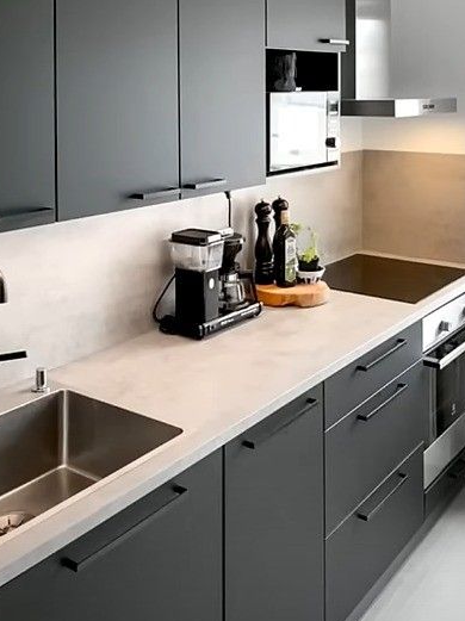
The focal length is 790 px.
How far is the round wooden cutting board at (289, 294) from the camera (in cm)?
237.7
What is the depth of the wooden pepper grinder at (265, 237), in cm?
248.6
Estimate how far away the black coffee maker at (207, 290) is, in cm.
208.0
